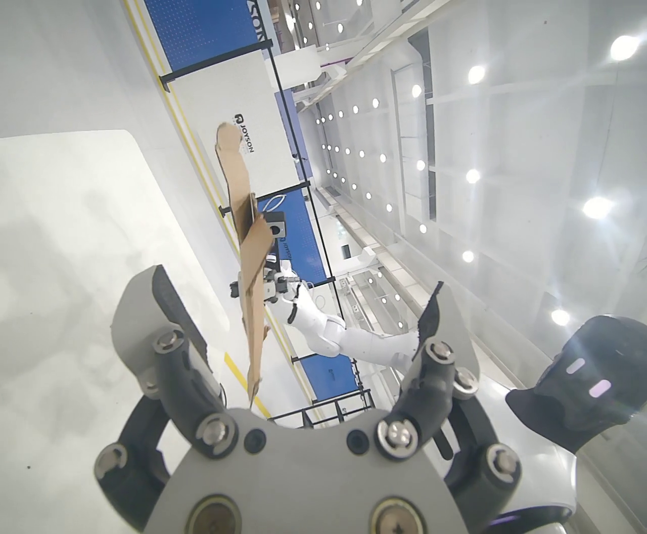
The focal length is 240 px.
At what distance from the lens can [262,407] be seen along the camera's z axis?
7.823ft

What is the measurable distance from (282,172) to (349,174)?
522.0 cm

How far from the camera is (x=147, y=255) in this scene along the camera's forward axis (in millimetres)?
469

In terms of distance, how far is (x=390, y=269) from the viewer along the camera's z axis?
6.496 m

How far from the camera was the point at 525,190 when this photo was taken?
10.721 feet

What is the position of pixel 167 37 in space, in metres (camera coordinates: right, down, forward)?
(-1.375, -2.269, 2.156)

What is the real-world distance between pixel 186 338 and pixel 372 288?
6.978 m

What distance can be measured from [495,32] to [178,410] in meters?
4.974

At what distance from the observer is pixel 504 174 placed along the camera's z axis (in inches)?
136.69

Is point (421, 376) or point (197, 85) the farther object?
point (197, 85)

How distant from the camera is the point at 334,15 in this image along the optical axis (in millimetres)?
4758

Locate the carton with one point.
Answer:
(247, 252)

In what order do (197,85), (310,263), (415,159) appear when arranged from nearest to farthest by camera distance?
1. (197,85)
2. (310,263)
3. (415,159)

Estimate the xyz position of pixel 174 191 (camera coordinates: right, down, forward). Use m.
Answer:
(-1.118, -0.657, 1.970)

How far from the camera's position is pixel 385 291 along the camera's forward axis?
21.812 ft

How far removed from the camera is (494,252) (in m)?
4.026

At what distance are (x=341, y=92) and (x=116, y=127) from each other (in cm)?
673.6

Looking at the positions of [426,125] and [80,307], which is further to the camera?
[426,125]
